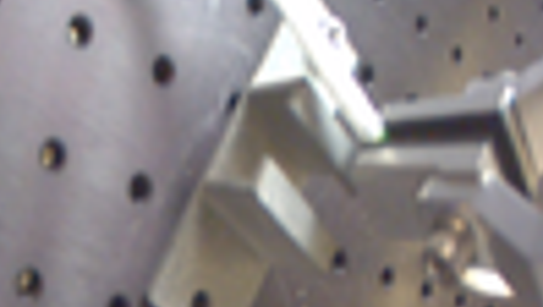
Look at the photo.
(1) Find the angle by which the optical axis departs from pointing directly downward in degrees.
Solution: 37
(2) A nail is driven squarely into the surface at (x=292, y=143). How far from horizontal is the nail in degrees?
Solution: 6
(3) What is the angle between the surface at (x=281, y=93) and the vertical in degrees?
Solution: 3
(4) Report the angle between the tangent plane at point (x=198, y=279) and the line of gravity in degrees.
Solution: 89
